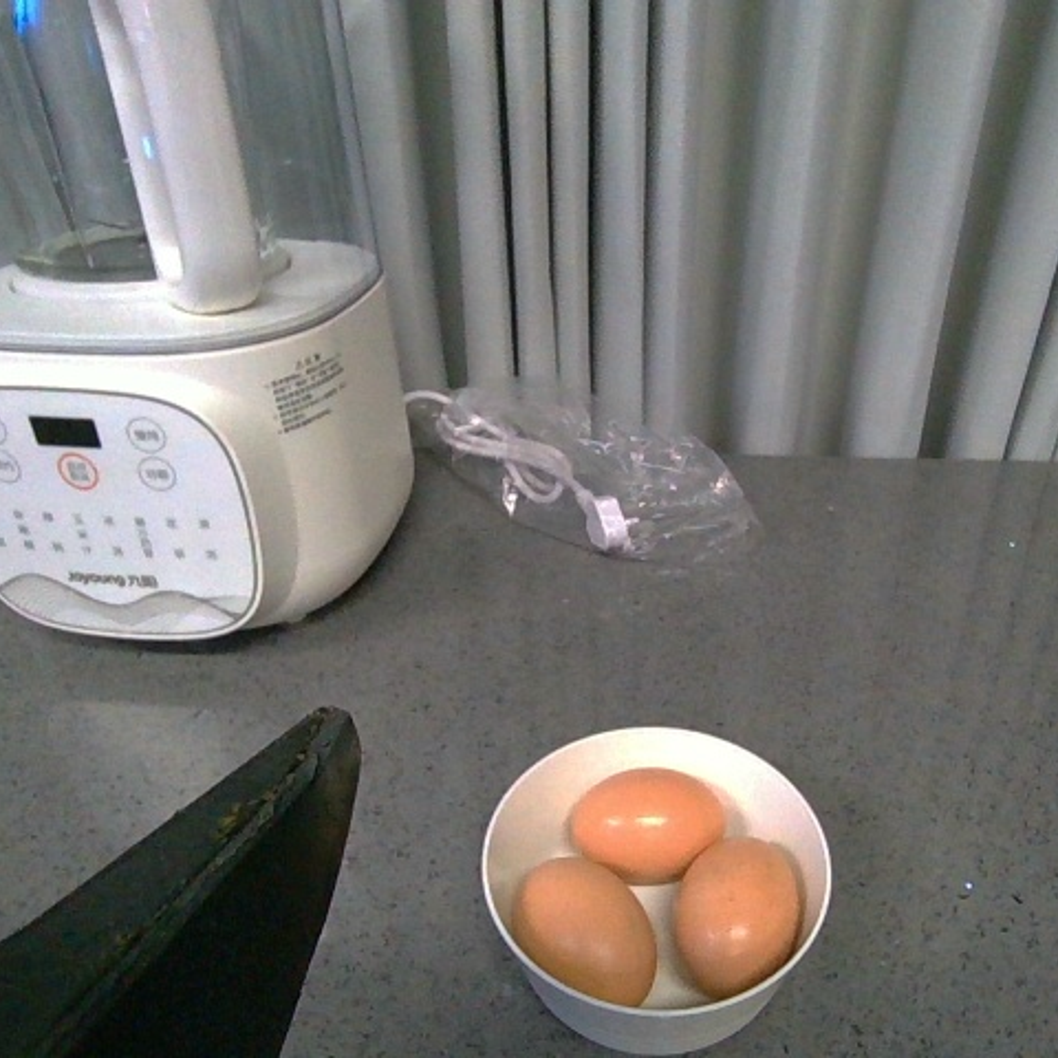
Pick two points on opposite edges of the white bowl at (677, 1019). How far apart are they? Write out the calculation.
Actual size ≈ 11.5 cm
Opposite edges: (569, 744), (751, 1017)
Size in the image = √((751 - 569)² + (1017 - 744)²) = 328 px
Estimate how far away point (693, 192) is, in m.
0.591
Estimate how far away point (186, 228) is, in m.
0.366
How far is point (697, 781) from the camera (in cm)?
34.1
